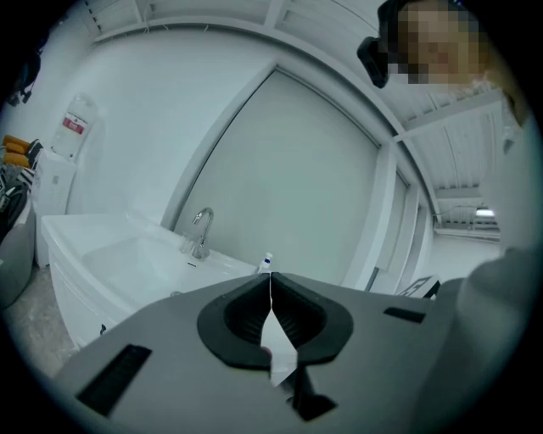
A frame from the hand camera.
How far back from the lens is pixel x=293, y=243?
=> 96.5 cm
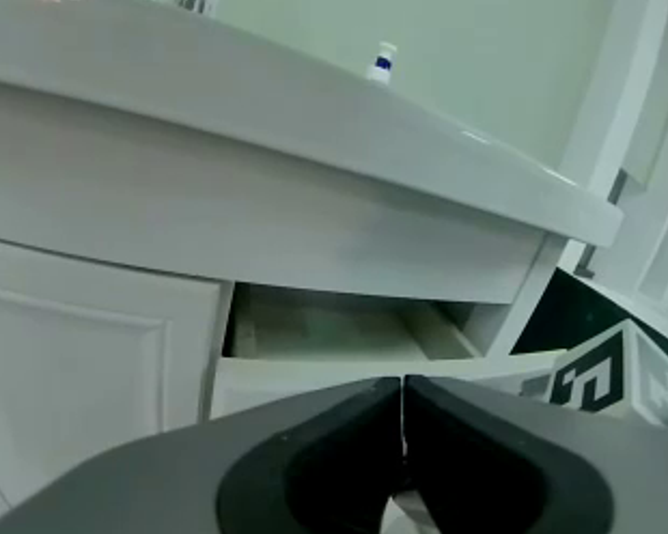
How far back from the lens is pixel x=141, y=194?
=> 17.8 cm
